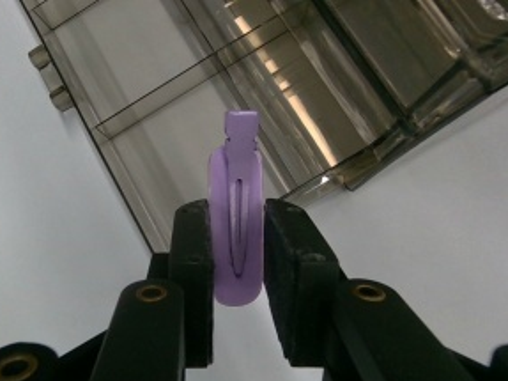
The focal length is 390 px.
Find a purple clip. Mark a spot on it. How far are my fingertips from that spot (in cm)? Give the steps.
Where the fingertips would meet: at (236, 234), depth: about 11.2 cm
Purple clip: at (236, 201), depth: about 9.4 cm
Ahead = object depth - fingertip depth = 9.4 - 11.2 = -1.8 cm
Right of the fingertips: about -0.2 cm
Down from the fingertips: about -0.9 cm
Distance = sqrt(ahead^2 + right^2 + down^2) = sqrt((-1.8)^2 + (-0.2)^2 + (-0.9)^2) = 2.0 cm
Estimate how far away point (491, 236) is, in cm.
16.7
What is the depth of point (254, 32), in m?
0.189
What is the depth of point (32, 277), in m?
0.188
